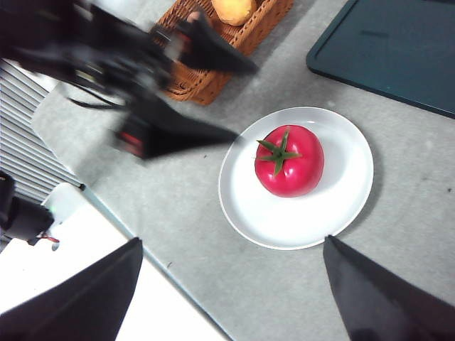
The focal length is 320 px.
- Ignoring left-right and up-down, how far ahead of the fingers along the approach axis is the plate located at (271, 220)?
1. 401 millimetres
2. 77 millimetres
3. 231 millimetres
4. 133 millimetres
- 3
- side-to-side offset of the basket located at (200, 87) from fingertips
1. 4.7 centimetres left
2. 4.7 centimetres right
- 1
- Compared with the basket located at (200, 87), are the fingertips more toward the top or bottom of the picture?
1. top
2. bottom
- 2
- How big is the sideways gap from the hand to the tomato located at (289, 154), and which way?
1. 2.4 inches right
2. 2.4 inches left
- 1
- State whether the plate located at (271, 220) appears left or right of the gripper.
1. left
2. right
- 2
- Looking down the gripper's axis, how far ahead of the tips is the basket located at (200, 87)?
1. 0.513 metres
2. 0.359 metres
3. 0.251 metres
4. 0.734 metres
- 2
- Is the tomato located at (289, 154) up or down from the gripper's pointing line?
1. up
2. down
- 2
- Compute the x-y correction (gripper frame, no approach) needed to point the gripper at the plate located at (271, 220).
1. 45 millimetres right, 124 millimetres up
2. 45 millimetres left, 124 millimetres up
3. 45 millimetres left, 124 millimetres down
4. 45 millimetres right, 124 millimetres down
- 4
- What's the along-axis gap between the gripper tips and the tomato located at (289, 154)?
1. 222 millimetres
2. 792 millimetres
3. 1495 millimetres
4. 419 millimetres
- 1
